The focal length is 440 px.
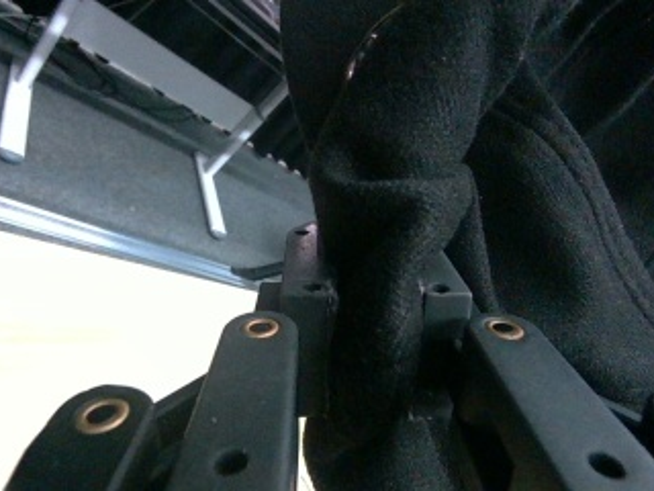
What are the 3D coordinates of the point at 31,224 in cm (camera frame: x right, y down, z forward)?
(-77.1, -5.6, 112.3)

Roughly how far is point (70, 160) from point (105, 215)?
228 mm

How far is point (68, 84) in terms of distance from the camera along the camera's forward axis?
63.32 inches

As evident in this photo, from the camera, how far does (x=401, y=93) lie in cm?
8.1

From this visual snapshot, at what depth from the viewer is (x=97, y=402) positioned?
60 mm

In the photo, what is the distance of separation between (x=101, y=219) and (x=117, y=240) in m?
0.085

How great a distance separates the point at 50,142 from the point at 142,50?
0.439 m

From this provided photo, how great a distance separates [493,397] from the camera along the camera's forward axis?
6.5cm

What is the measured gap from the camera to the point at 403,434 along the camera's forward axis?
8.2cm

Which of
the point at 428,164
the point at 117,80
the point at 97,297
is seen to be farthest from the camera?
the point at 117,80

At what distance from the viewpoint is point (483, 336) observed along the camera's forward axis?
7.4 centimetres

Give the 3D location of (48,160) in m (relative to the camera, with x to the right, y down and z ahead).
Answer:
(-0.845, -0.257, 1.305)

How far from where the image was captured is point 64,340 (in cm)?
37.9

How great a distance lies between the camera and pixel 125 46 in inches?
57.42

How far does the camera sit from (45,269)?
1.333ft

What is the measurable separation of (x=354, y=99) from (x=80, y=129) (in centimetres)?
170.0

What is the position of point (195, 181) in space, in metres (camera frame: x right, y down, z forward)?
(-0.557, -0.272, 1.849)

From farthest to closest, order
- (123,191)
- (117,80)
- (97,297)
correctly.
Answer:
(117,80) > (123,191) > (97,297)

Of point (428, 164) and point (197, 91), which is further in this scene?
point (197, 91)

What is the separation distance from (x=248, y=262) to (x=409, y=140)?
170.7 cm

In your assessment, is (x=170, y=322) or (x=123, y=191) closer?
(x=170, y=322)

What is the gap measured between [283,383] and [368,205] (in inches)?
1.40
